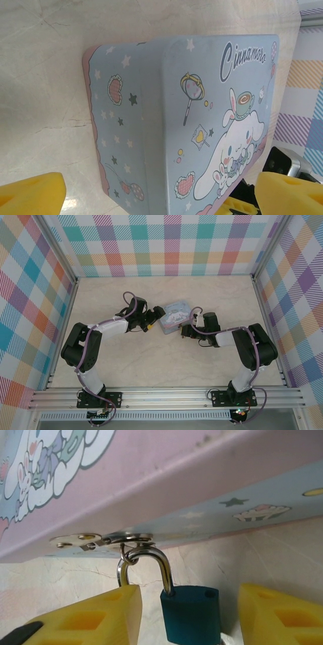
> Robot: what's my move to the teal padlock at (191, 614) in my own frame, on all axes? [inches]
0.0 inches right, 0.3 inches down and 0.1 inches back
